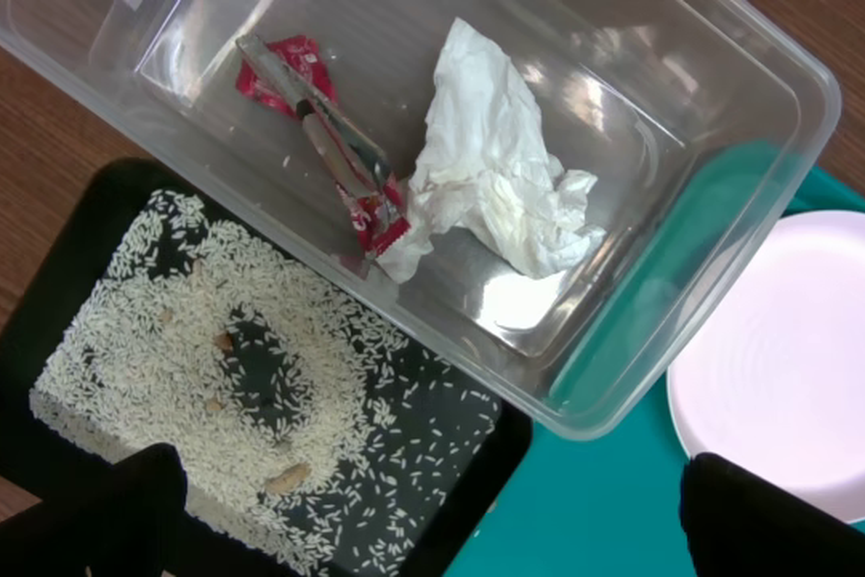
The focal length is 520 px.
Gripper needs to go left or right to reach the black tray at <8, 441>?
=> left
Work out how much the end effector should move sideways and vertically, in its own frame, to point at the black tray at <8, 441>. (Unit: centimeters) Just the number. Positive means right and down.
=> (-25, 14)
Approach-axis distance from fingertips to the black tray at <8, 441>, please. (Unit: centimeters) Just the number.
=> 16
